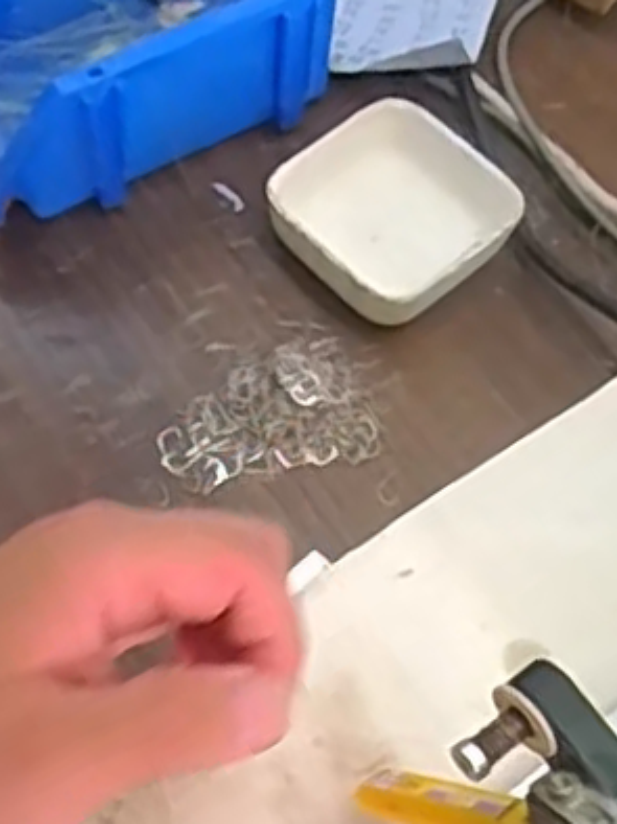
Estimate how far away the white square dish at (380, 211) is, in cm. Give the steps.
Edge pixels: (321, 136), (465, 280)
Actual span: about 8.4 cm
Span in the image = sqrt((465 - 321)^2 + (280 - 136)^2) = 204 px
Focal length: about 1190 px
Distance = focal length * actual span / span in the image = 1190 * 8.4 / 204 = 49.0 cm
